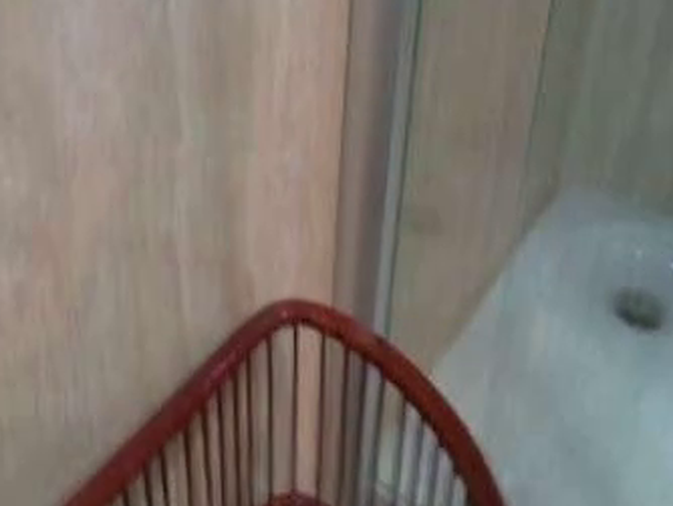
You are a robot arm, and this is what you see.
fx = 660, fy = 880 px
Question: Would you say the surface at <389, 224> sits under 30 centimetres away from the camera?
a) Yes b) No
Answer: b

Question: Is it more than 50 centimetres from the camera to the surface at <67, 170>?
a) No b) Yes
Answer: a

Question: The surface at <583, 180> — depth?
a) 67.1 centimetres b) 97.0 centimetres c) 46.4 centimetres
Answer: c

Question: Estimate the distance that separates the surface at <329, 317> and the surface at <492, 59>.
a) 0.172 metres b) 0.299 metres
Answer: a

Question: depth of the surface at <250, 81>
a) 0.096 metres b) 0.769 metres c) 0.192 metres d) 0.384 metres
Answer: d

